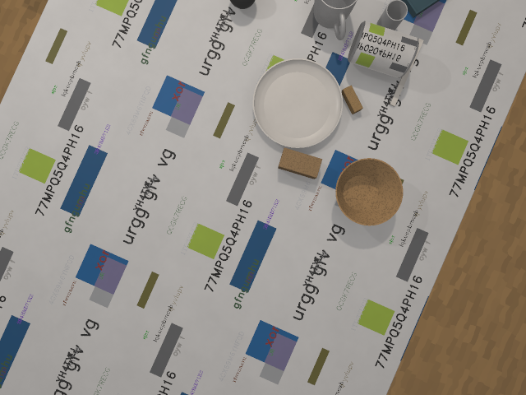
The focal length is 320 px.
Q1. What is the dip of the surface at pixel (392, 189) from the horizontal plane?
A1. about 65°

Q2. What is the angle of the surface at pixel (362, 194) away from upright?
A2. about 90°

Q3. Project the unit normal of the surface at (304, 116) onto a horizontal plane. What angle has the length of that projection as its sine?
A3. about 0°

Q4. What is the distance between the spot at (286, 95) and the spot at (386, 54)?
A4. about 19.7 cm

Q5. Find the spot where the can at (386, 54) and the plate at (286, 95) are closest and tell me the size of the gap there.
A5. about 3.8 cm

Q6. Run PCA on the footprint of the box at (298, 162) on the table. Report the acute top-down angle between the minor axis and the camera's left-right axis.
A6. about 72°

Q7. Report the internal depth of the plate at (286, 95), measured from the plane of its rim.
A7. about 1.4 cm

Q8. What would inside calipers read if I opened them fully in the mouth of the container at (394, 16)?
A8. about 3.7 cm

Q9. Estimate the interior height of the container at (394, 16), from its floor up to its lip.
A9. about 5.0 cm

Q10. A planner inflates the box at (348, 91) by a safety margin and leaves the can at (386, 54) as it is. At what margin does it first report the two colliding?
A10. about 3.9 cm

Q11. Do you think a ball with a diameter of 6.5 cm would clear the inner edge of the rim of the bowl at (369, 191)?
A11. yes

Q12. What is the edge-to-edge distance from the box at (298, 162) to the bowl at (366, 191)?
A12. about 4.0 cm

